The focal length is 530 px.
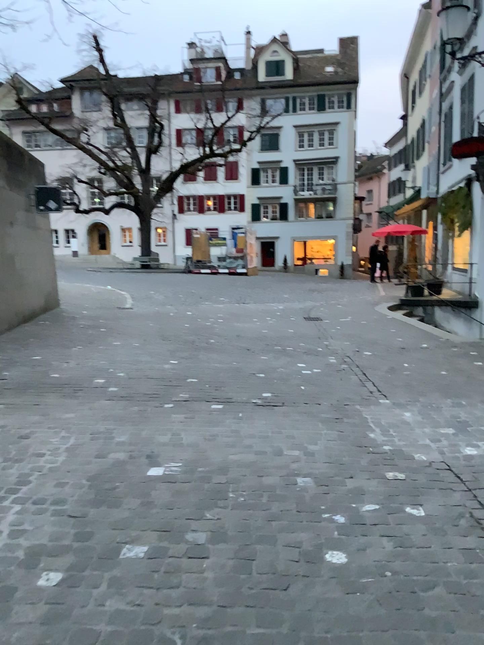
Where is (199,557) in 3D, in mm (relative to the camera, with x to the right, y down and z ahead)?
(-181, 1046, 2314)

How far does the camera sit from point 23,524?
8.40 feet

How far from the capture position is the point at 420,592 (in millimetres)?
2109

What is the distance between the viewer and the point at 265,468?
3289 millimetres

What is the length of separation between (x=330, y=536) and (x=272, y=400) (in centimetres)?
229

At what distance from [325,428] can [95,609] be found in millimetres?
2418

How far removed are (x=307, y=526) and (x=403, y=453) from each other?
4.07ft

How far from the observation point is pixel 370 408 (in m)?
4.59

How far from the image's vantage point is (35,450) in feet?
11.5

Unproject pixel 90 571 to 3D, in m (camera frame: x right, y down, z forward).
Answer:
(-0.62, 1.05, 2.19)

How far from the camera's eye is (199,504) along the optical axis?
111 inches

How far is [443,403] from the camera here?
4.71 metres

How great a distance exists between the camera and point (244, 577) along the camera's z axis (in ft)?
7.17

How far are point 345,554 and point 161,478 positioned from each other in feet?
3.90

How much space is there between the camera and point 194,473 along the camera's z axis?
3189 mm

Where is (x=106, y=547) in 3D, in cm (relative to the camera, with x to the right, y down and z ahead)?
(-60, 103, 237)
